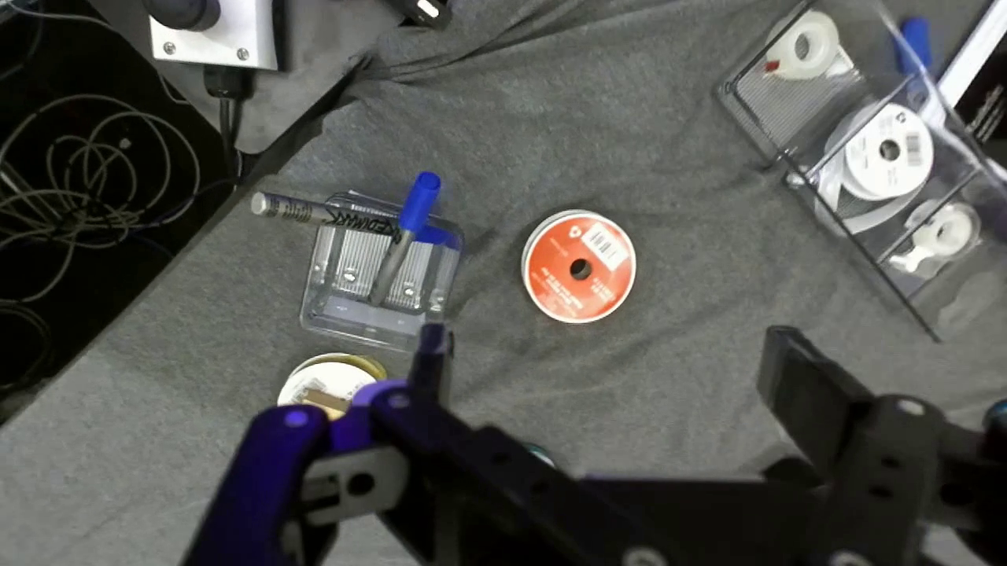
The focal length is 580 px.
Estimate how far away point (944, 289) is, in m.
0.577
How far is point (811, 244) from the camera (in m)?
0.570
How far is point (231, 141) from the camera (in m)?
0.467
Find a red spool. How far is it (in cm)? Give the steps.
Position in the image: (578, 293)
Edges: (521, 266), (636, 266)
Span in pixels = 636 − 521 = 115 px
Real span ≈ 10.6 cm
Depth = focal length × real span ÷ span in pixels = 580 × 10.6 ÷ 115 = 53.5 cm
